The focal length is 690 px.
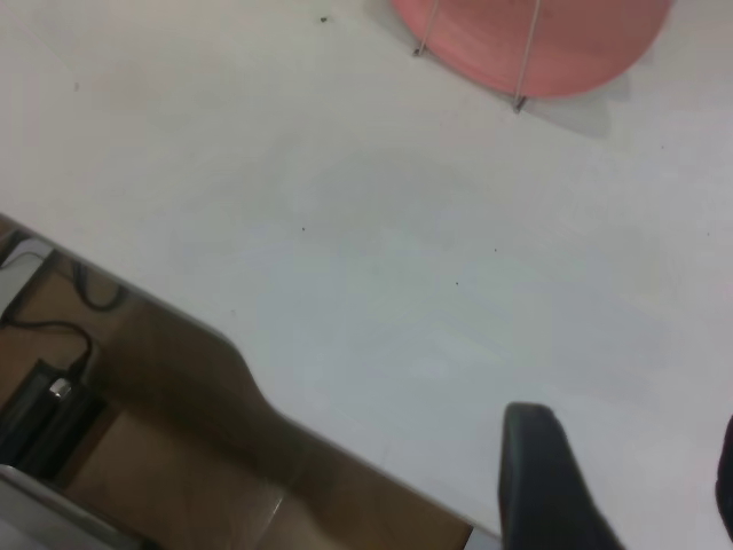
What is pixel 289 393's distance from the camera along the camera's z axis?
0.412 meters

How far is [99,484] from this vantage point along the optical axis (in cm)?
124.0

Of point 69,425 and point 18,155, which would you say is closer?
point 18,155

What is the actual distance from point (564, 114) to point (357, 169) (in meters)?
0.153

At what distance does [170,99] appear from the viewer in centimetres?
48.9

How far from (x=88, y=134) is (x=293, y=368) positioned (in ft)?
0.710

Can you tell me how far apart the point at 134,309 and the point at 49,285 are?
6.84 inches

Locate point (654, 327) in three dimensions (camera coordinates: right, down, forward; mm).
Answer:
(182, 29, 435)

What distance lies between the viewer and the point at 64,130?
1.559ft

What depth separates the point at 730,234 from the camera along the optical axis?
1.517ft

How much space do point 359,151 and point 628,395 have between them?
0.762ft

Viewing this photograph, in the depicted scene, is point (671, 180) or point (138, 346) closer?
point (671, 180)

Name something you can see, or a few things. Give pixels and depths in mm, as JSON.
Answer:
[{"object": "black box", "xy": [47, 401], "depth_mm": 1232}]

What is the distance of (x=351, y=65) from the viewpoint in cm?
50.5

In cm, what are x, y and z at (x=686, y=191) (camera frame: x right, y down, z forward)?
(22.0, -6.0, 47.4)

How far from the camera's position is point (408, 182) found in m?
0.470

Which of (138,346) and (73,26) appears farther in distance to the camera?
(138,346)

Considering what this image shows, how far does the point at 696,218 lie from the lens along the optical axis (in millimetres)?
466
